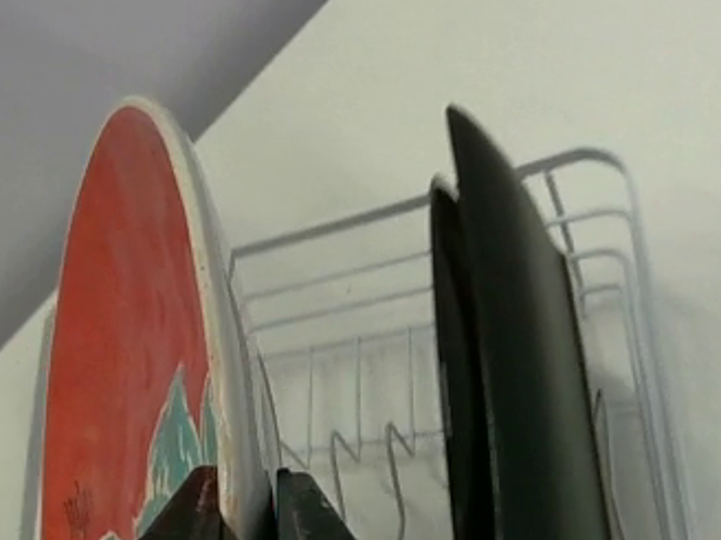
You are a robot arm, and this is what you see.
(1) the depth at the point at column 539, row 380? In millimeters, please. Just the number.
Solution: 256
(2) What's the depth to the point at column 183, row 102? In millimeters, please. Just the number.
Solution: 667
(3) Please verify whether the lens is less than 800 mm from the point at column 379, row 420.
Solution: Yes.
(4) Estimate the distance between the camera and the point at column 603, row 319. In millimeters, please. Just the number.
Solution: 460
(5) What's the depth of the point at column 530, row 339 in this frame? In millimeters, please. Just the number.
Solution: 260
